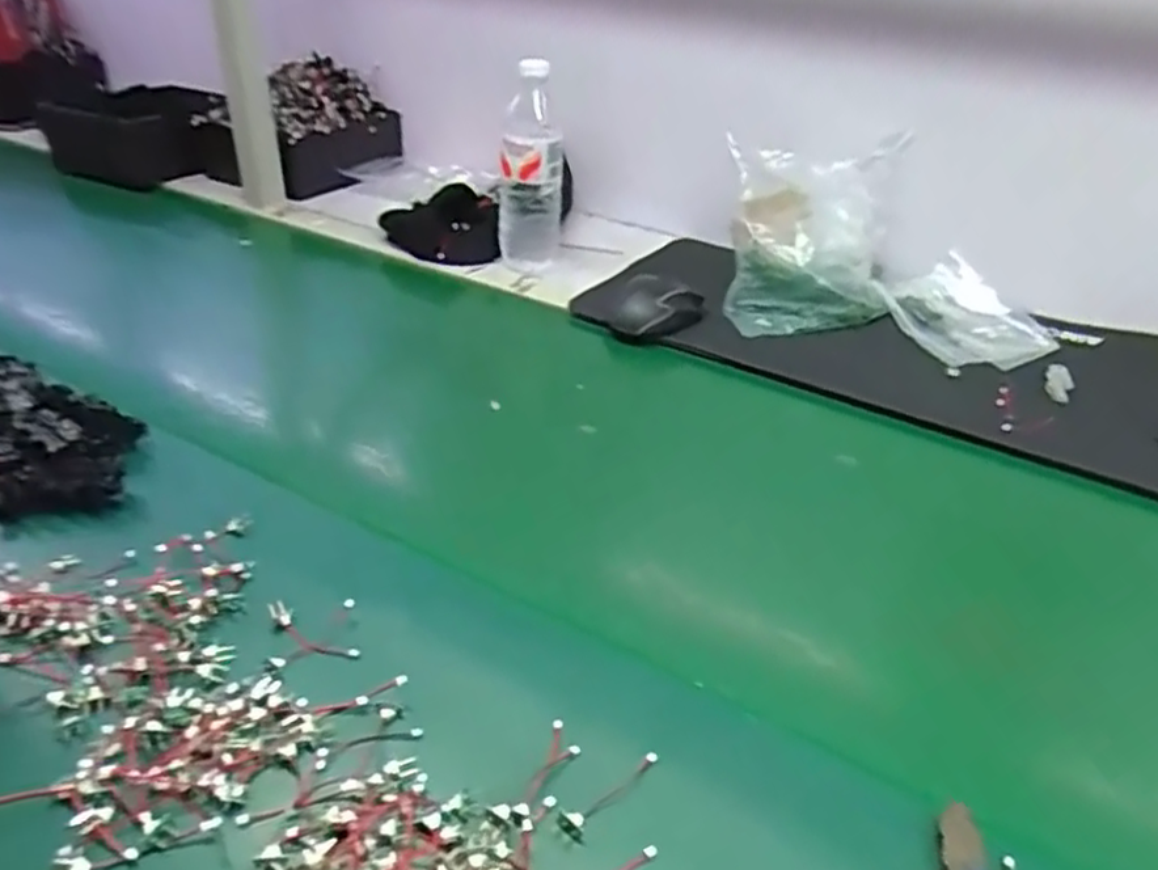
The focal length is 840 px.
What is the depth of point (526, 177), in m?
0.912
